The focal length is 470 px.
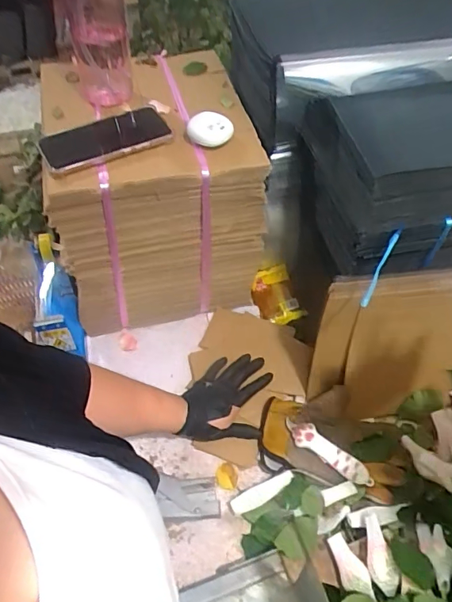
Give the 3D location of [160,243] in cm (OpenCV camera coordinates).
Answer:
(-9.0, -7.9, 64.4)

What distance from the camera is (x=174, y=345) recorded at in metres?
0.768

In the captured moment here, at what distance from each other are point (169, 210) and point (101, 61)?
0.730 ft

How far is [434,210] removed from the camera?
1.752 ft

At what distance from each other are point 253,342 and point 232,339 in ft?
0.113

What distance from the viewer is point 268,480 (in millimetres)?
620

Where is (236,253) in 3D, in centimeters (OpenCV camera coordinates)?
(1.6, -7.2, 70.8)

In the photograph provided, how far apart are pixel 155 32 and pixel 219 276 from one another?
0.759m

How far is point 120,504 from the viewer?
0.307 m

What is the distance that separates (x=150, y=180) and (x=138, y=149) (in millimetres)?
46

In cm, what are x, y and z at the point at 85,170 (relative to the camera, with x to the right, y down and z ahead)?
(-16.5, -15.3, 55.1)

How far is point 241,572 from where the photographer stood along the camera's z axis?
1.797 ft

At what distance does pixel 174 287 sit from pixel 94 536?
0.471 m

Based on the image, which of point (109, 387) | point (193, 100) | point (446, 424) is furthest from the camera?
point (193, 100)

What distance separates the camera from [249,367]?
72.9cm

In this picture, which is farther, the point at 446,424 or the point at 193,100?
the point at 193,100

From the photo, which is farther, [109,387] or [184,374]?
[184,374]

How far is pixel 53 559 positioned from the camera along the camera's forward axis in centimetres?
26.7

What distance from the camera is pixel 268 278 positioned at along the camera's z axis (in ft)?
2.763

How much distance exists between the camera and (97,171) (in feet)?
1.840

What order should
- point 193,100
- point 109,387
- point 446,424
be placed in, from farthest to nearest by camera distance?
point 193,100
point 446,424
point 109,387

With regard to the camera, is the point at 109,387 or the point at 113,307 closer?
the point at 109,387

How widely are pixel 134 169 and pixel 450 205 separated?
372 mm
